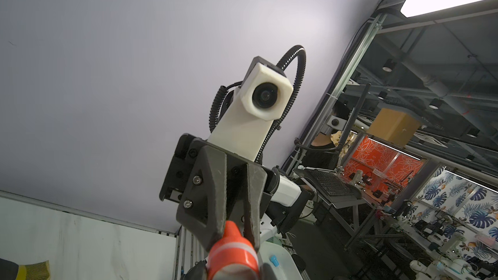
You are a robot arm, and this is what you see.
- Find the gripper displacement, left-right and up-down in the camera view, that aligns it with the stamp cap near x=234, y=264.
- 0.1cm to the left, 1.5cm up
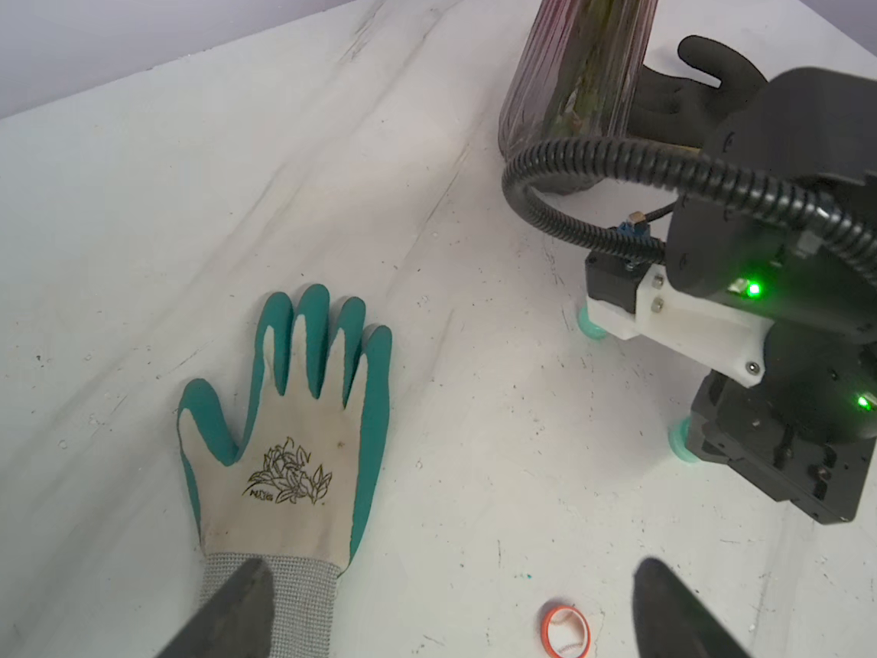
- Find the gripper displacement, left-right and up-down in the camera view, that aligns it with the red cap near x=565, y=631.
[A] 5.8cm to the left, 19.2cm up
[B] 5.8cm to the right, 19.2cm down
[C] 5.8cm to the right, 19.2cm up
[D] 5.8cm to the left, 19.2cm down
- B
